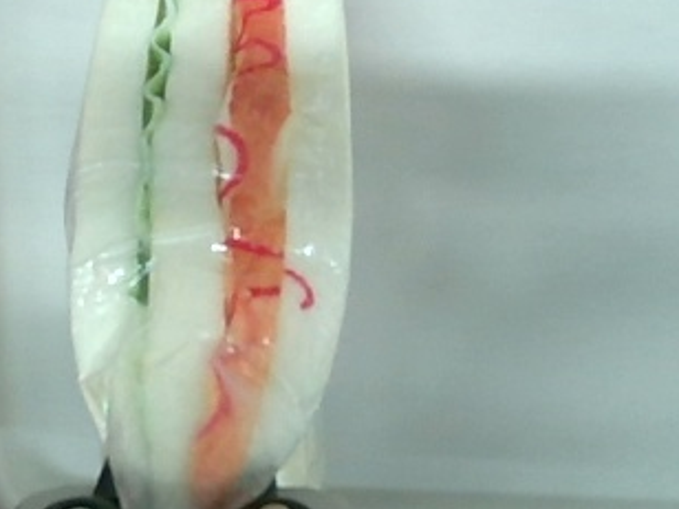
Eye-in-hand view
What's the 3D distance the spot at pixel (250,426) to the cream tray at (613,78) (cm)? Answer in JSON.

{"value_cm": 16.4}

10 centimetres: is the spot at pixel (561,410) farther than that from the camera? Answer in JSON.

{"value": true}

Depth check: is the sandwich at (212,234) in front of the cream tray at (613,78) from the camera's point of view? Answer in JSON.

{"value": true}

